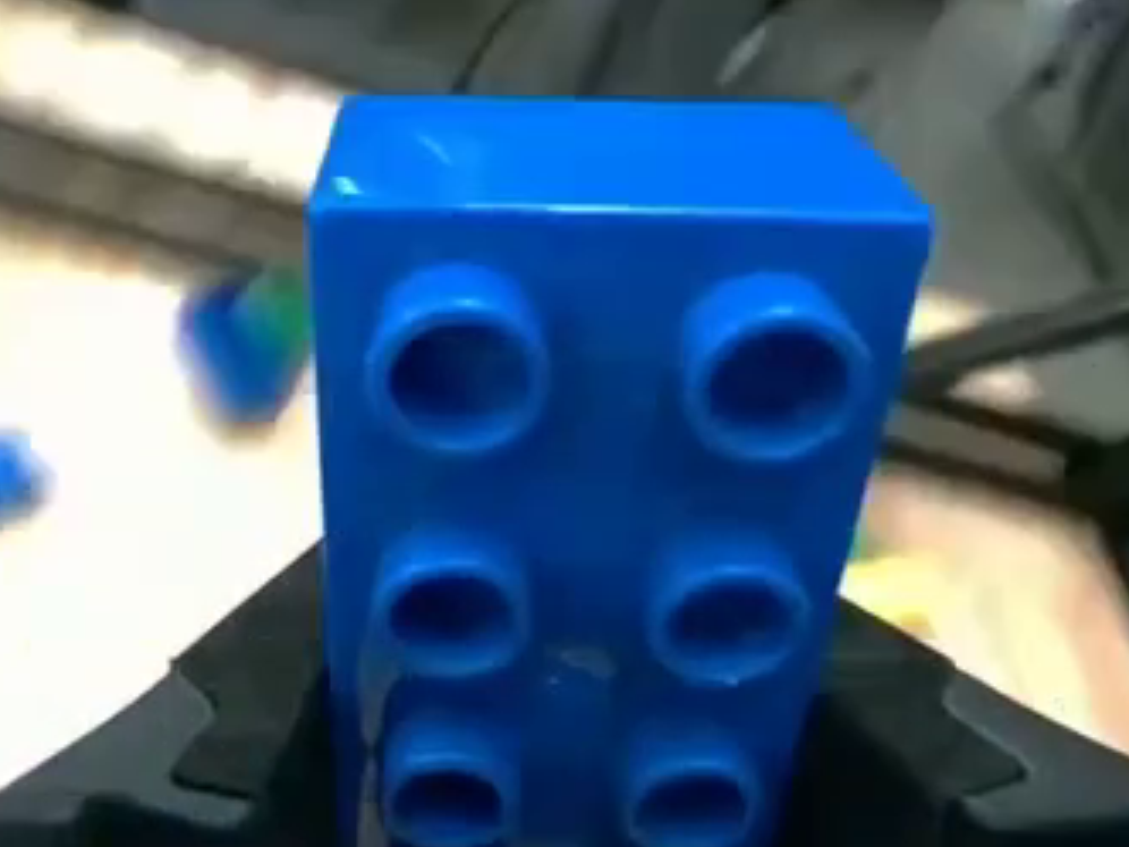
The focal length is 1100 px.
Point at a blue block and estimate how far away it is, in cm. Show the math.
Pixel: (610, 505)
Edge pixels: (323, 536), (847, 549)
Size in pixels = √((847 - 323)² + (549 - 536)²) = 524 px
Real size ≈ 3.1 cm
Depth = focal length × real size / size in pixels = 1100 × 3.1 / 524 = 6.5 cm
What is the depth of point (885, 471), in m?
0.63
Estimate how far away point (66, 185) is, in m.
0.55
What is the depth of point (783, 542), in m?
0.06
